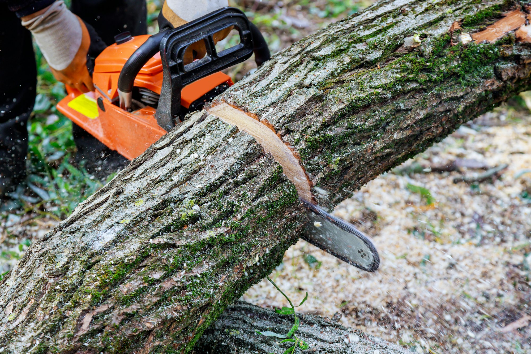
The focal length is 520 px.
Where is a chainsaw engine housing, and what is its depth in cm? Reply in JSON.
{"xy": [144, 99], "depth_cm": 103.9}
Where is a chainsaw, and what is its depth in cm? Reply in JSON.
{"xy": [179, 91], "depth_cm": 93.0}
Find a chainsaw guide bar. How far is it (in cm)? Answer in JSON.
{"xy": [339, 238], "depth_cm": 85.7}
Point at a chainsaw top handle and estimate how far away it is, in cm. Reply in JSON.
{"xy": [195, 68], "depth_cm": 93.1}
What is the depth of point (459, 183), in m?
1.373
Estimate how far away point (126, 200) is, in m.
0.796
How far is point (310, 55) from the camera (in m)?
0.953
